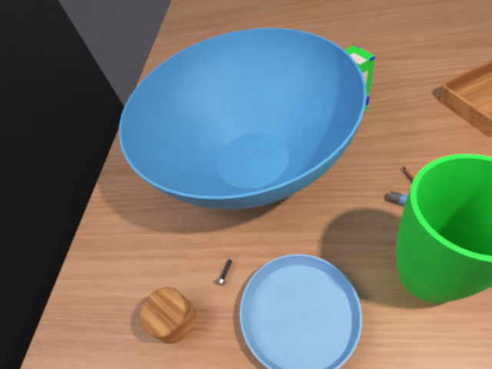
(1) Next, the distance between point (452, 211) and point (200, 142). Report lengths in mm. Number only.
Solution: 272
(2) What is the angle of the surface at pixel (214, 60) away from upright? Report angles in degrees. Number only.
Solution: 23
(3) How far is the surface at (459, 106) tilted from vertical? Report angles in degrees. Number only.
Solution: 0
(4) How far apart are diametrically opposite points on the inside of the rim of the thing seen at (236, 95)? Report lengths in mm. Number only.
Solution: 235
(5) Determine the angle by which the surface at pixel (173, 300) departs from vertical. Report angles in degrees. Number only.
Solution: 90
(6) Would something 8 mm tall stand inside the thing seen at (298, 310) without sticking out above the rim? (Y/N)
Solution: Y
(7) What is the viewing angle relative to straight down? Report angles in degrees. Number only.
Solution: 38
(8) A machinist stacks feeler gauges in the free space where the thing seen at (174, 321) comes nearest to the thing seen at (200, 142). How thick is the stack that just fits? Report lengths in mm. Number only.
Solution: 75
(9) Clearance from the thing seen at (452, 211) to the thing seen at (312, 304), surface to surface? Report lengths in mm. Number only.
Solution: 39
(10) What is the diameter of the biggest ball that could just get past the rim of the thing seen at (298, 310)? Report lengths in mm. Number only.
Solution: 96
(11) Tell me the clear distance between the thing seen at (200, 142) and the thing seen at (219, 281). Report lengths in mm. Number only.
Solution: 52
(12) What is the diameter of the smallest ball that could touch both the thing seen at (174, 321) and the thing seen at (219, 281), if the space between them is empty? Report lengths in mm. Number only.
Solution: 28
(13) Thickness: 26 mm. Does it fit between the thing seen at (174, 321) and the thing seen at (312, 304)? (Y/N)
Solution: Y
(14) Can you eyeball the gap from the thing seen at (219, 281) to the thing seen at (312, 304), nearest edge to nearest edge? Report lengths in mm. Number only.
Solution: 25
